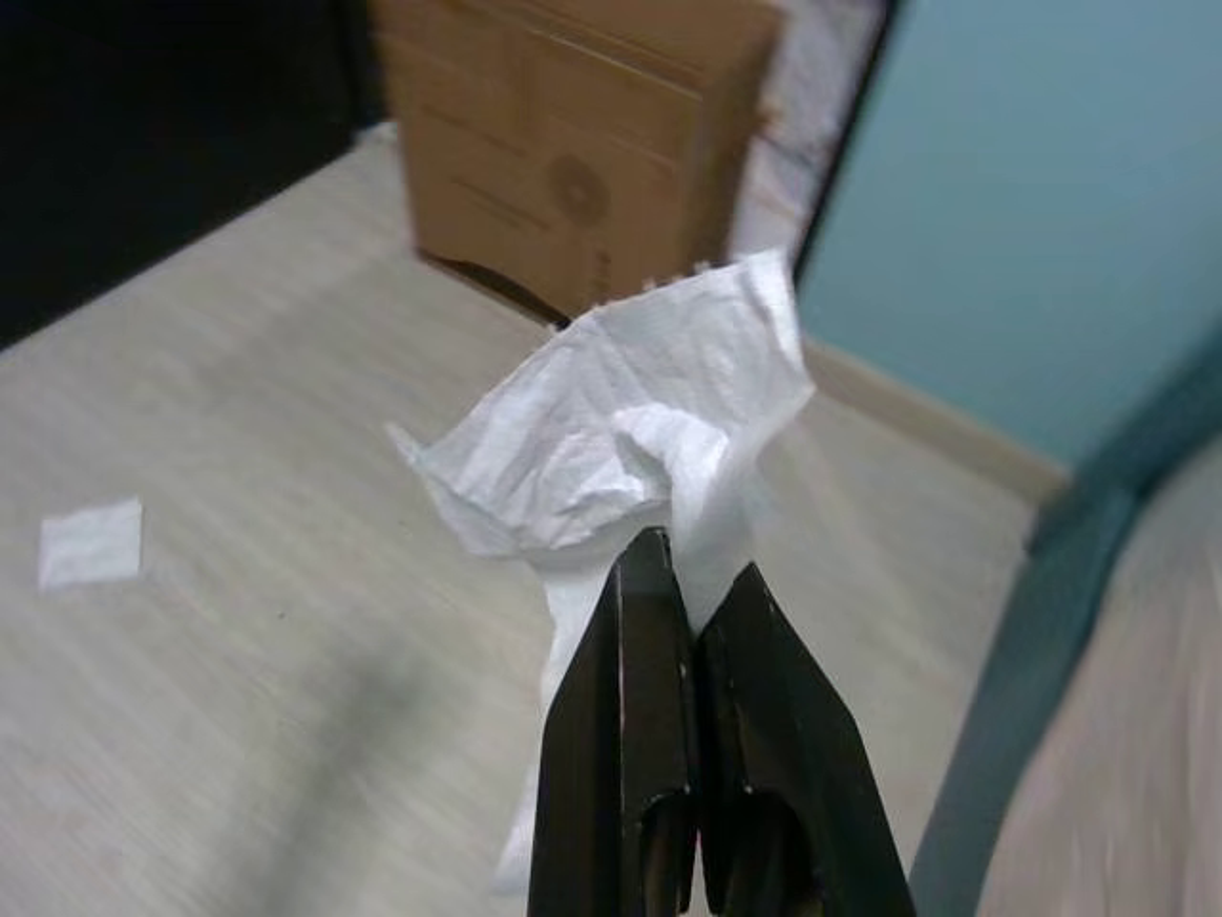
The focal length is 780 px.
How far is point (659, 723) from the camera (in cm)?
6.8
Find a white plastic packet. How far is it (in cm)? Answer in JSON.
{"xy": [634, 425], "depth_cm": 11.1}
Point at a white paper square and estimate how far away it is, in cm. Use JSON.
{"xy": [90, 545], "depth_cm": 85.5}
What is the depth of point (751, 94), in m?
0.833
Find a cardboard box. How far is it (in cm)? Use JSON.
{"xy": [575, 132], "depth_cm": 82.1}
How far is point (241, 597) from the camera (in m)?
0.836
